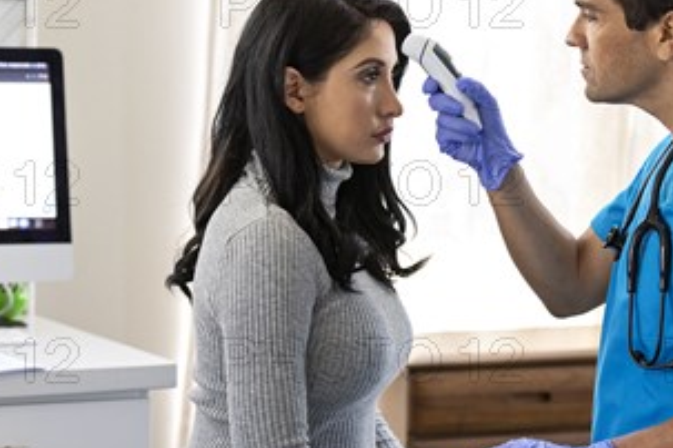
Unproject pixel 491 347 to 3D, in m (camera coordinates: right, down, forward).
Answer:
(0.31, 0.25, 3.96)

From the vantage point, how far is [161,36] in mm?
4067

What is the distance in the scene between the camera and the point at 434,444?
3810mm

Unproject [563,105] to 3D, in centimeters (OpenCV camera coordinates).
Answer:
(50, -26, 432)

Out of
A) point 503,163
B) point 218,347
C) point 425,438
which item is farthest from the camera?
point 425,438

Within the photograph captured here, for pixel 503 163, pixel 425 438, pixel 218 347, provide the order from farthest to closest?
1. pixel 425 438
2. pixel 503 163
3. pixel 218 347

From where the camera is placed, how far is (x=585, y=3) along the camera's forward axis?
2599 mm

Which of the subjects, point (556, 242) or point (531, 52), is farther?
point (531, 52)

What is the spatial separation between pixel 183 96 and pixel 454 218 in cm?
63

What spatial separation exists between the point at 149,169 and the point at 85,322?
341 mm

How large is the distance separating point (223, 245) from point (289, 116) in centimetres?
24

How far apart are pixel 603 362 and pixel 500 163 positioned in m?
0.39

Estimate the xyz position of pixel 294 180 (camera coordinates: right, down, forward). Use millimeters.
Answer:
(-53, -55, 2497)

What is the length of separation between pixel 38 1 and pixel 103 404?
3.82 ft

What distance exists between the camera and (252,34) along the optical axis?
259 cm

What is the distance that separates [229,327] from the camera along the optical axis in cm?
233

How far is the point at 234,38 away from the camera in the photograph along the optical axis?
4004mm

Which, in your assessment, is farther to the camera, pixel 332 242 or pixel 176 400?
pixel 176 400

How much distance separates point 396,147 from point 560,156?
0.41 meters

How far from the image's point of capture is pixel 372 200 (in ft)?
9.10

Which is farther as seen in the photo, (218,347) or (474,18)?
(474,18)

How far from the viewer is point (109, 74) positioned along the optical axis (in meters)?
4.04

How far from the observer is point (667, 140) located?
2.71m
